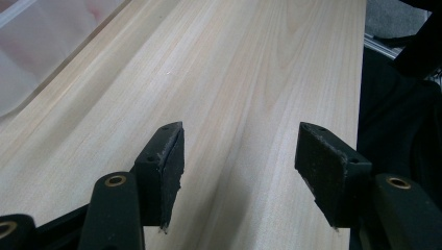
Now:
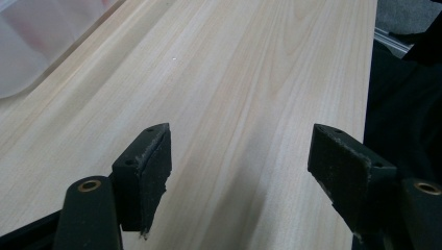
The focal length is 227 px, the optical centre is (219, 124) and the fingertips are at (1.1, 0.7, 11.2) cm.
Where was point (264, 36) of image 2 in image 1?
[258, 49]
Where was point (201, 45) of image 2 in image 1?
[196, 59]
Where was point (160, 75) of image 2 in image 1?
[154, 91]
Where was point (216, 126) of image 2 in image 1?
[216, 134]
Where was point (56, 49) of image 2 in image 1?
[47, 67]
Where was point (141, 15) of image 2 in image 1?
[134, 28]
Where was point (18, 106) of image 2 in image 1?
[6, 127]
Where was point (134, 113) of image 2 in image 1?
[130, 131]
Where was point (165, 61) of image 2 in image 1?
[159, 77]
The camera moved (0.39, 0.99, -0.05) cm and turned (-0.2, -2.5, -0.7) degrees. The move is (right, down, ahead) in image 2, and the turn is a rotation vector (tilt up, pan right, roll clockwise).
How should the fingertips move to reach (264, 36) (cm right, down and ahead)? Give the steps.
Same point in image 1: (258, 49)
Lens distortion: small
Corrected for the turn = (258, 49) rotated by (0.2, 2.5, 0.7) degrees = (269, 48)
Parallax in y = 48 - 36 = 12 px
Pixels from centre = 48 - 124 = -76 px
Depth = (focal length * move down - pixels from centre * move ahead) / parallax = (227 * 0.99 - (-76) * (-0.05)) / 12 = (224.73 - 3.8) / 12 = 220.93 / 12 = 18.4 cm
Right of the camera = (x - centre x) * depth / focal length = (264 - 219) * 18.4 / 227 = 3.6 cm
Down from the camera = (y - centre y) * depth / focal length = (36 - 124) * 18.4 / 227 = -7.1 cm
From the fingertips = (right, down, depth) - fingertips = (3.6, -7.1, 18.4) - (1.1, 0.7, 11.2) = (2.5, -7.8, 7.2) cm
Would closing now pinch that exact spot? no
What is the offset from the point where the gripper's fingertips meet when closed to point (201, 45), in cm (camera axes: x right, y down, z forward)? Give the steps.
Same point in image 1: (196, 59)
Lens distortion: small
Corrected for the turn = (196, 59) rotated by (0.2, 2.5, 0.7) degrees = (207, 58)
Parallax in y = 58 - 45 = 13 px
Pixels from centre = 58 - 124 = -66 px
Depth = (focal length * move down - pixels from centre * move ahead) / parallax = (227 * 0.99 - (-66) * (-0.05)) / 13 = (224.73 - 3.3) / 13 = 221.43 / 13 = 17.0 cm
Right of the camera = (x - centre x) * depth / focal length = (201 - 219) * 17.0 / 227 = -1.3 cm
Down from the camera = (y - centre y) * depth / focal length = (45 - 124) * 17.0 / 227 = -5.9 cm
From the fingertips = (right, down, depth) - fingertips = (-1.3, -5.9, 17.0) - (1.1, 0.7, 11.2) = (-2.4, -6.6, 5.8) cm
Would closing now pinch that exact spot? no
